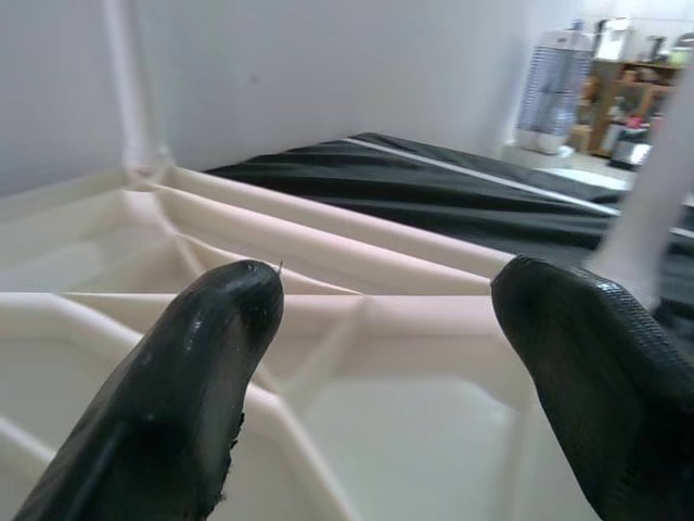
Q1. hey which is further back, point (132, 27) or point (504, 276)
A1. point (132, 27)

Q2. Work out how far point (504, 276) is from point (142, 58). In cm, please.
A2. 51.6

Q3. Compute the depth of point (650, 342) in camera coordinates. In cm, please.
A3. 6.2

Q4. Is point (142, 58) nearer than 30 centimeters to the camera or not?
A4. nope

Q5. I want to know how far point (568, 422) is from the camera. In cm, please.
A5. 7.5

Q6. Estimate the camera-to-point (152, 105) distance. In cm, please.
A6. 50.0

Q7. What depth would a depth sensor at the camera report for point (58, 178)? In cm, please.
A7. 44.5

